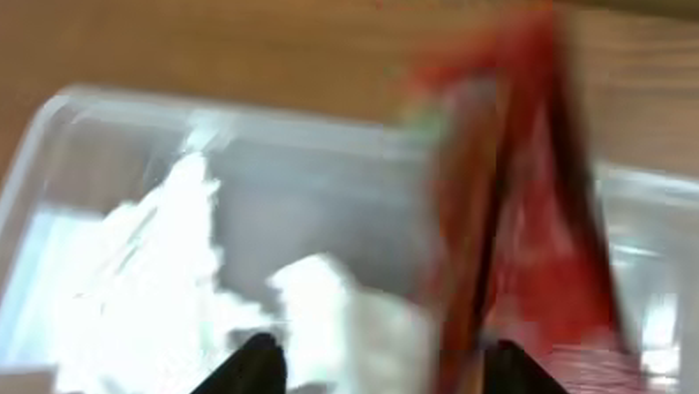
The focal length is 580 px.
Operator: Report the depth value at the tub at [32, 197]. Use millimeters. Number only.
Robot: 292
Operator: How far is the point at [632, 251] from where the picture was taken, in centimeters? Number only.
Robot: 28.5
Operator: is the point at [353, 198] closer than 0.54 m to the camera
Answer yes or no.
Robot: Yes.
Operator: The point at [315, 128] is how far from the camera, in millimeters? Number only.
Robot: 356
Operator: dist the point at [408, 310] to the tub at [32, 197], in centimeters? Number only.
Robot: 19.6
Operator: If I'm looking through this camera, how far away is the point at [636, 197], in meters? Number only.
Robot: 0.291
